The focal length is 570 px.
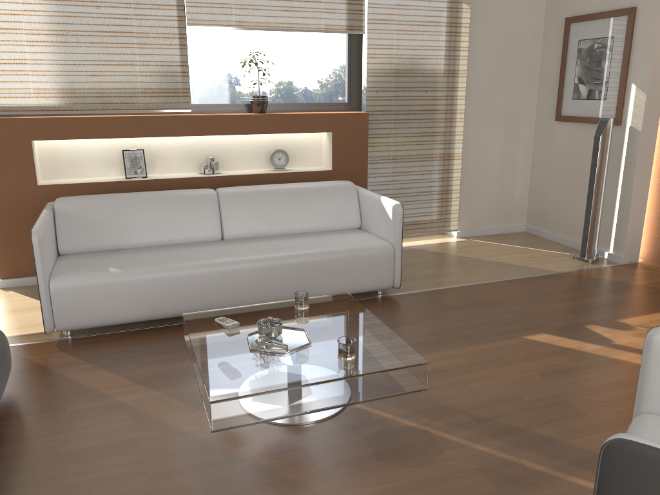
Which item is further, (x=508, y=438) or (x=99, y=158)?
(x=99, y=158)

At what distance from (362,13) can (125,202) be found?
2443 millimetres

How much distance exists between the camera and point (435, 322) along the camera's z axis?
3526mm

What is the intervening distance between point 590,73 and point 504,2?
100cm

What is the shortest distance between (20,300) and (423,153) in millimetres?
3437

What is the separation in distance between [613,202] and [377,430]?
336 centimetres

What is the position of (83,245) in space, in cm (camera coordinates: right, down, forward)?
(-159, -1, 368)

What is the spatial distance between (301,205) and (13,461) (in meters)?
2.49

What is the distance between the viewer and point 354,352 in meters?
2.39

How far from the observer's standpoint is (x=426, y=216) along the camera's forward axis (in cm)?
535

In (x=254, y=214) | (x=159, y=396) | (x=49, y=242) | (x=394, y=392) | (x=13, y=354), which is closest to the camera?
(x=394, y=392)

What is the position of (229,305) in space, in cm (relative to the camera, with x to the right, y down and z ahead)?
(-62, 36, 354)

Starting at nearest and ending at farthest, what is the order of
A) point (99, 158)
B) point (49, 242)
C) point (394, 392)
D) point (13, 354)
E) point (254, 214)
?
point (394, 392) < point (13, 354) < point (49, 242) < point (254, 214) < point (99, 158)

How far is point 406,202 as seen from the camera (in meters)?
5.24

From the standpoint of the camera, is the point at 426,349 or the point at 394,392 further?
the point at 426,349

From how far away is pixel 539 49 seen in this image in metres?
5.34

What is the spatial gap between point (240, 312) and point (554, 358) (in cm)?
168

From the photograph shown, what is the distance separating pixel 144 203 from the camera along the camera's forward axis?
383 centimetres

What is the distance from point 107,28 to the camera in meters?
4.06

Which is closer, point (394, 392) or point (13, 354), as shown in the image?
point (394, 392)

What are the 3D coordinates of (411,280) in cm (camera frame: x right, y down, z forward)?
(62, 25, 431)

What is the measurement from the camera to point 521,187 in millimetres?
5663

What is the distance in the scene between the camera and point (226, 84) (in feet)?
15.4
